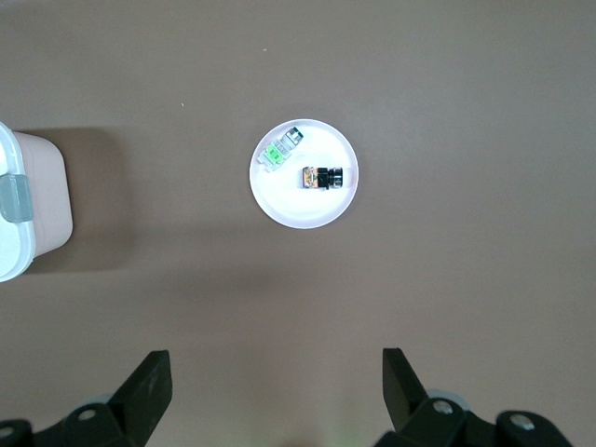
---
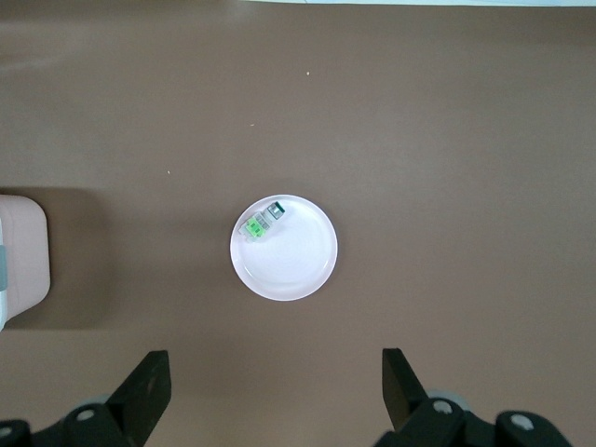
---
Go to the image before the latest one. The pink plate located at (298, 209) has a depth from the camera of 63.3 centimeters.
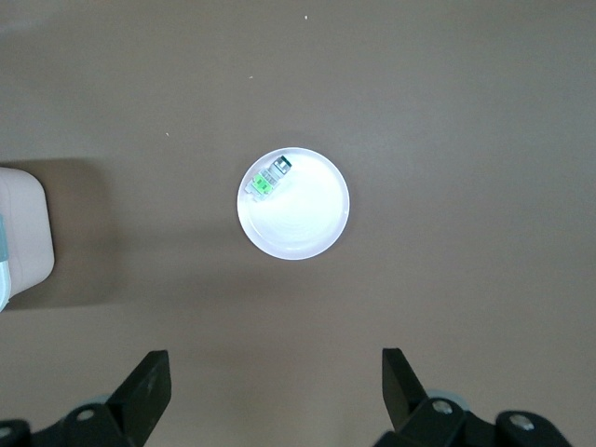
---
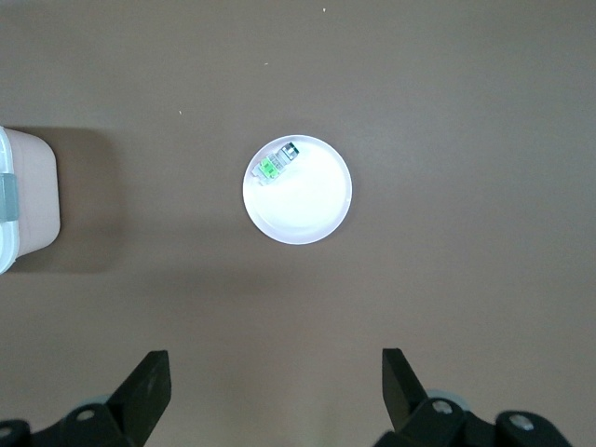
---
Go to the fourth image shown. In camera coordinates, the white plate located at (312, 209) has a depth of 62.6 centimeters.
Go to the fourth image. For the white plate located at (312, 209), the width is 18.7 centimeters.
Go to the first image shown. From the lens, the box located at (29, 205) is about 50.1 centimeters away.
